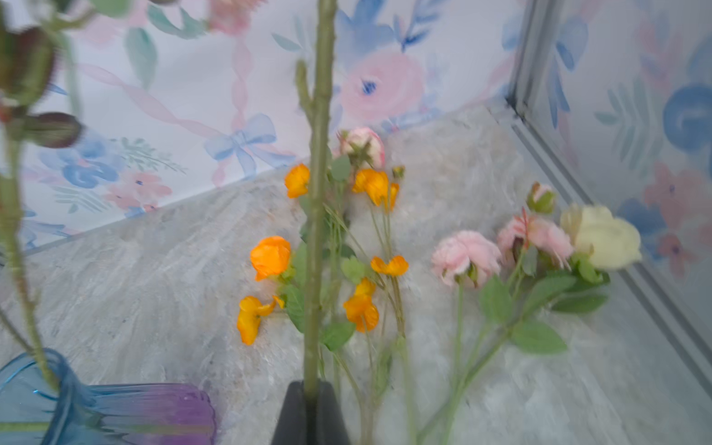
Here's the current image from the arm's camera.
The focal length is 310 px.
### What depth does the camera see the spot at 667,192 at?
403 mm

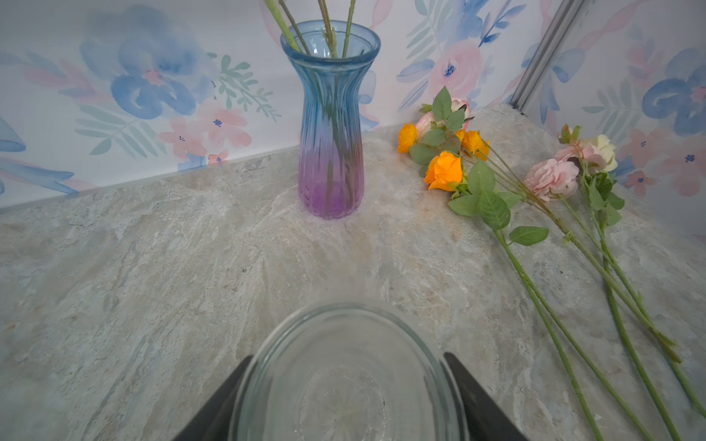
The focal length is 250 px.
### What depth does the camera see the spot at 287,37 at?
222 mm

